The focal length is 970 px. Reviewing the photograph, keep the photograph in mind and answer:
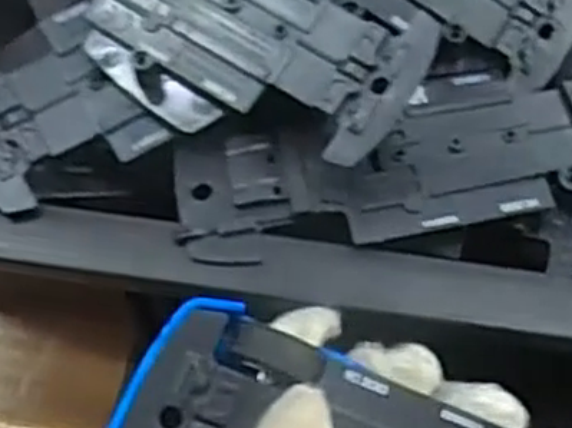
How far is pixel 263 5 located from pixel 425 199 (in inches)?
2.64

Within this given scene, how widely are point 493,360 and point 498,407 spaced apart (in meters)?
0.107

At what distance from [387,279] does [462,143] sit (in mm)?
44

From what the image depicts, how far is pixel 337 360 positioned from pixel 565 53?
0.401 feet

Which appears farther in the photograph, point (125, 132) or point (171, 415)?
point (125, 132)

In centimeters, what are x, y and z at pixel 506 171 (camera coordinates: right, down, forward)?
(5.8, -1.1, 25.2)

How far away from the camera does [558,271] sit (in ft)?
0.811

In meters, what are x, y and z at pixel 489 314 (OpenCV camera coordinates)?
(0.050, 0.025, 0.238)

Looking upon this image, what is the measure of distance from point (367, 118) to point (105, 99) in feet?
0.234

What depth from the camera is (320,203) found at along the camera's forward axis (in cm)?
25.0

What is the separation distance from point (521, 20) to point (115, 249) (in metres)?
0.129

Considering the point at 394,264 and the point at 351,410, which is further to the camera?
the point at 394,264

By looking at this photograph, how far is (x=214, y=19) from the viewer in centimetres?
25.7

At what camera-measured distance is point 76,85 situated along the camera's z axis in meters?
0.263

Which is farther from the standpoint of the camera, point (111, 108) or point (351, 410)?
point (111, 108)

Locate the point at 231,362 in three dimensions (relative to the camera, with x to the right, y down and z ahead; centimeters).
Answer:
(-1.1, 3.1, 20.9)

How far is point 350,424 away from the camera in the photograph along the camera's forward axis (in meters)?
0.203

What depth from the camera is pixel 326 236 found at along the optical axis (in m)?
0.249

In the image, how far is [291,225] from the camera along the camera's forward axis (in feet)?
0.821

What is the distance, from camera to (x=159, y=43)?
0.257m

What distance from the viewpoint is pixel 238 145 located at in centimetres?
26.1
